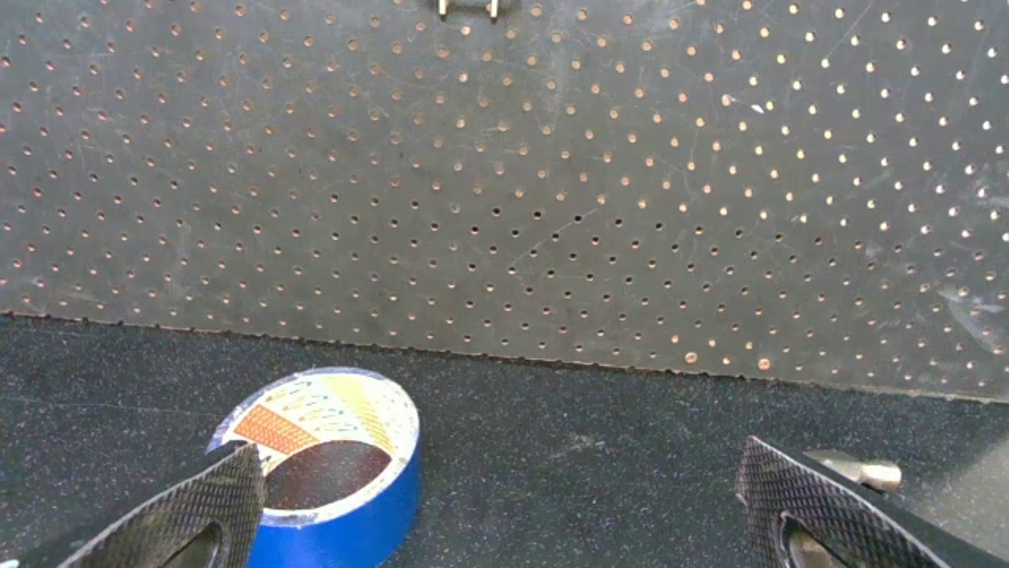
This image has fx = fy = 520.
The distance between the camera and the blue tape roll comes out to 26.1cm.
